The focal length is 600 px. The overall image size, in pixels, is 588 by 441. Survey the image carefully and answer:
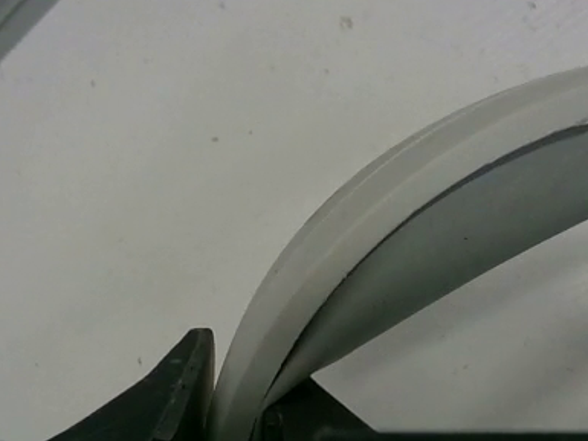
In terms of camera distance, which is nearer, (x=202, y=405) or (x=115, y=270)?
(x=202, y=405)

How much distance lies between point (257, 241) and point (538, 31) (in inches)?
6.80

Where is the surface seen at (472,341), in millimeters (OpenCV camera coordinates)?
(84, 57, 284)

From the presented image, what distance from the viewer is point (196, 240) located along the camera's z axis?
1.163 ft

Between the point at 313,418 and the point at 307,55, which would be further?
the point at 307,55

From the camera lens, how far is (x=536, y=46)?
0.289 m

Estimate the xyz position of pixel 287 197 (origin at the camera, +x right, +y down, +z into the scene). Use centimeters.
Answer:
(-0.4, -1.2, 33.3)

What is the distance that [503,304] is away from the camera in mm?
280

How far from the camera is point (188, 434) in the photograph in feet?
0.301

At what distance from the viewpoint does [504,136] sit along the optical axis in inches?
3.48

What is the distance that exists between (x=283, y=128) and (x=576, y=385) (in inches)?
7.68

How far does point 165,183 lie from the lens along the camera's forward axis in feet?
1.208

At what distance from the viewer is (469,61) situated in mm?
301

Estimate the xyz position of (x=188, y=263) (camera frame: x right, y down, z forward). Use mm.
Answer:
(-63, 26, 355)

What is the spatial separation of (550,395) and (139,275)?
0.240 meters

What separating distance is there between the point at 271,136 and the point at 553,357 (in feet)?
0.604

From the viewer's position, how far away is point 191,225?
0.357 m

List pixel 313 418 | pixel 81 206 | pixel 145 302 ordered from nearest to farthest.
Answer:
pixel 313 418
pixel 145 302
pixel 81 206

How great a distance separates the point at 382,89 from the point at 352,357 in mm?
140

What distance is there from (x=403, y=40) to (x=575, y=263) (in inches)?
5.43

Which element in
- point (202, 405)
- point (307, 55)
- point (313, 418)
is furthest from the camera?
point (307, 55)

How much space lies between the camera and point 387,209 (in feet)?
0.297

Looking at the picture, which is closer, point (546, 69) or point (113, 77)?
point (546, 69)
